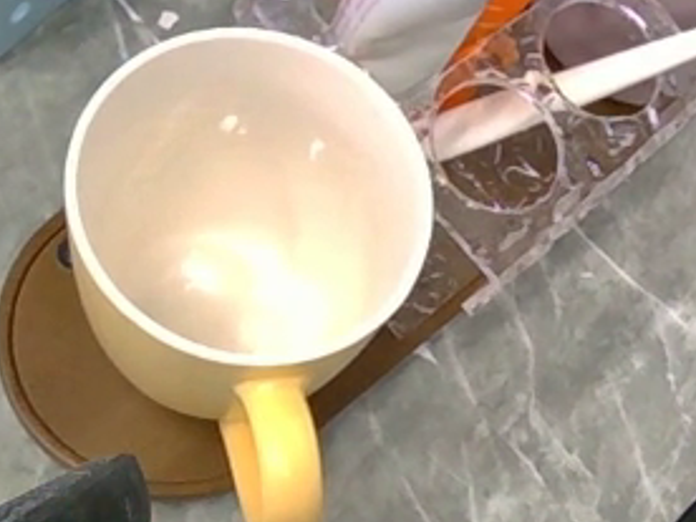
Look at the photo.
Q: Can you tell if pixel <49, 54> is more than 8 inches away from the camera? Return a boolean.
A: true
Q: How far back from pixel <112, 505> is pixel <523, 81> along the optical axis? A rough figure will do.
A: 6 inches
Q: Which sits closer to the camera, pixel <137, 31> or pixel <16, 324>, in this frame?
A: pixel <16, 324>
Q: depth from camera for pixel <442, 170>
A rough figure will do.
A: 11 inches
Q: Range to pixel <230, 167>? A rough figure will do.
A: 12 inches
